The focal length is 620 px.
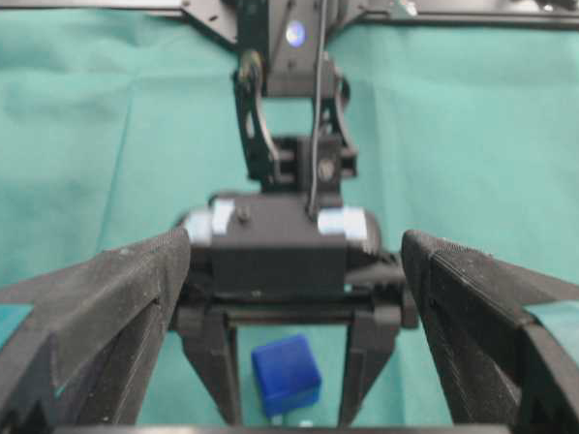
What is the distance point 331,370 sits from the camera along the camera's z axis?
1.463 ft

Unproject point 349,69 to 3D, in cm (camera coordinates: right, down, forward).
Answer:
(6.0, -14.9, 62.4)

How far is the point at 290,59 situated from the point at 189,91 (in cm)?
32.9

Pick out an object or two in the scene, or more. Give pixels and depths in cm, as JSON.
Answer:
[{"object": "block", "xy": [286, 374], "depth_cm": 39.0}]

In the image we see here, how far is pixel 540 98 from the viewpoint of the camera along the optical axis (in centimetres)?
61.1

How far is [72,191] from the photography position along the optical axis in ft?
1.735

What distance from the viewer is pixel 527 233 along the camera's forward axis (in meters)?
0.520

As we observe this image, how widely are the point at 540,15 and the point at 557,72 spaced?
8.0 cm

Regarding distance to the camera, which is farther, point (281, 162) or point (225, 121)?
point (225, 121)

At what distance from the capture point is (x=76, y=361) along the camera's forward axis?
0.096m

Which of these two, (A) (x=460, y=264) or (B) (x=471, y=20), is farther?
(B) (x=471, y=20)

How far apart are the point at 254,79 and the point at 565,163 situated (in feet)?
1.281

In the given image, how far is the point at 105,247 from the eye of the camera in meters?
0.498

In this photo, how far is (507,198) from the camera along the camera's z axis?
0.541m

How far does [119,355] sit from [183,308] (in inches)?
5.37

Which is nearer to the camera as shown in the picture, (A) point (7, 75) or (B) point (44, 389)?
(B) point (44, 389)

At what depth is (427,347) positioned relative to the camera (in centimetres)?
45.8

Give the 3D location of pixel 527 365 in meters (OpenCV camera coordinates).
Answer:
(0.037, 0.023, 0.096)
